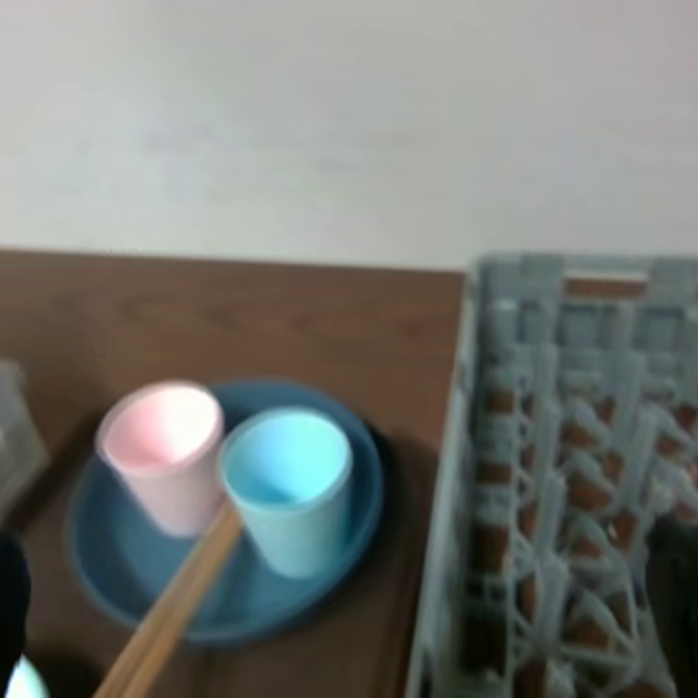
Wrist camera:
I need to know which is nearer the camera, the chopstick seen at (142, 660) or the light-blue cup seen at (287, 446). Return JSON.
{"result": "chopstick"}

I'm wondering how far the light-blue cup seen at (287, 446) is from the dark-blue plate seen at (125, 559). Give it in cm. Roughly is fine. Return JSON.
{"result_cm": 14}

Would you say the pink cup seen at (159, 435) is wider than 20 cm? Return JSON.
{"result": false}

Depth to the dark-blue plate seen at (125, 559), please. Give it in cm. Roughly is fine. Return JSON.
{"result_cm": 42}

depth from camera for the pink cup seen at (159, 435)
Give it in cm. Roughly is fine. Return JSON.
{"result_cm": 43}

